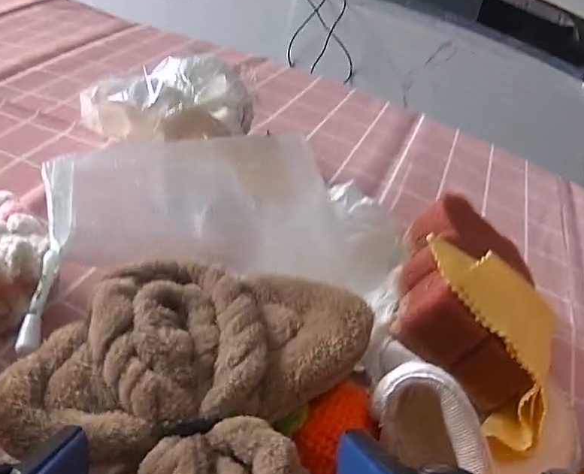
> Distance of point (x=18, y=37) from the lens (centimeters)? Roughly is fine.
57 centimeters
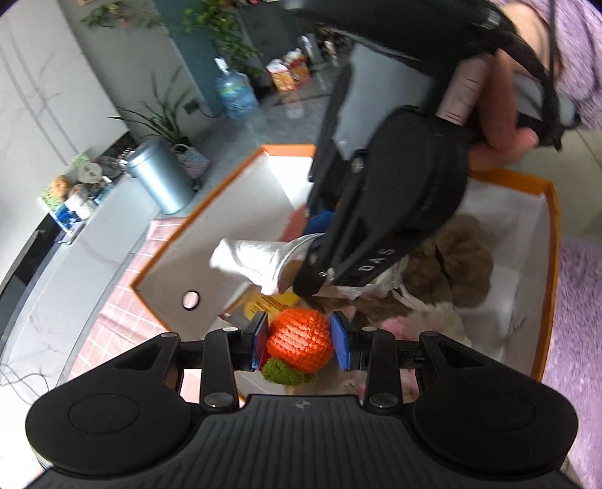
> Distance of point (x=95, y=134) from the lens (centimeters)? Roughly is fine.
122 centimeters
